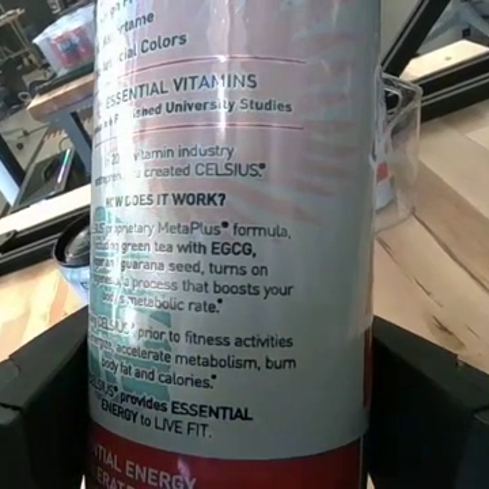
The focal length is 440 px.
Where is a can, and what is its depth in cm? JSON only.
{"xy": [231, 313], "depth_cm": 6.5}
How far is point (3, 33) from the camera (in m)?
4.28
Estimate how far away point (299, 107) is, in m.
0.07
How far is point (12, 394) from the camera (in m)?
0.06
